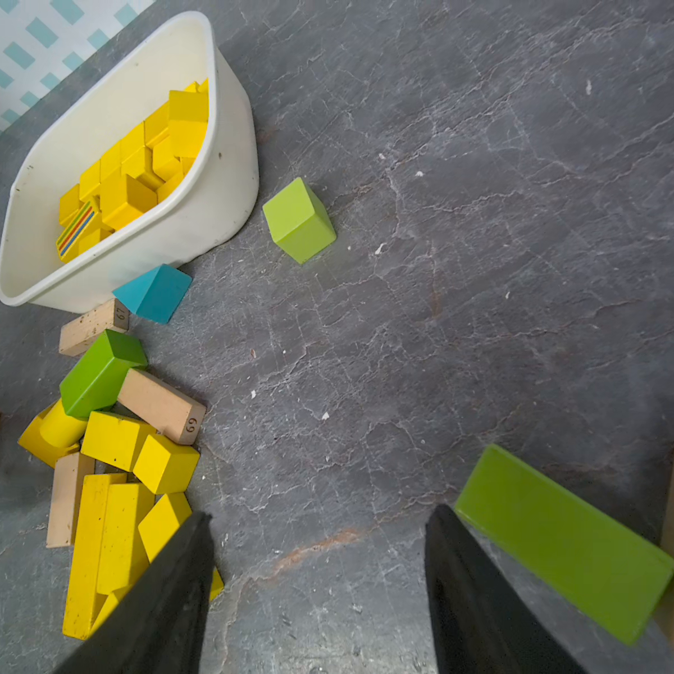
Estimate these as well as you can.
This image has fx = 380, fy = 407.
Side to side, the width of the green block @ <587, 555> is about 2.8 centimetres.
